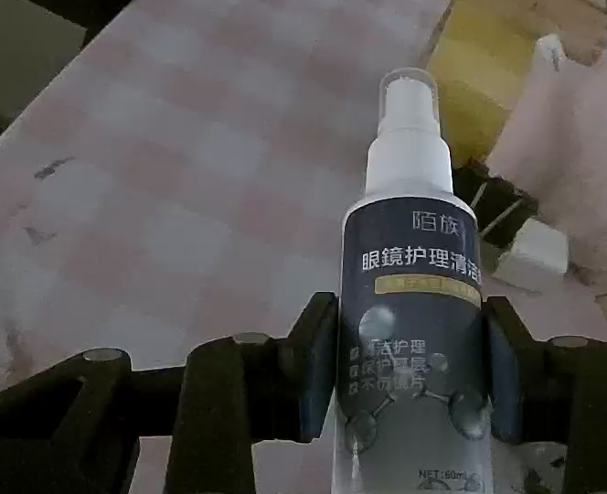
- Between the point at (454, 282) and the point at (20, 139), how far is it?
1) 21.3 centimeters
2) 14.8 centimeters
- 1)
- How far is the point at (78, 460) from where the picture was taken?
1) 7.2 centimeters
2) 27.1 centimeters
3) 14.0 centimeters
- 1)
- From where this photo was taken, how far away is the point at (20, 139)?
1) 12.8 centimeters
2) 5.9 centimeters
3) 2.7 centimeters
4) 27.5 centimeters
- 4)
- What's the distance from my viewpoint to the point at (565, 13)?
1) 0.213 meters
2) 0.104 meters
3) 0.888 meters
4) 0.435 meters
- 4)
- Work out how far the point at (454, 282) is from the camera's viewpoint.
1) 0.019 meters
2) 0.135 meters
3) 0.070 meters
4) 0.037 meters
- 2)
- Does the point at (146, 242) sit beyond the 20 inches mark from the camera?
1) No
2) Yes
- 1)
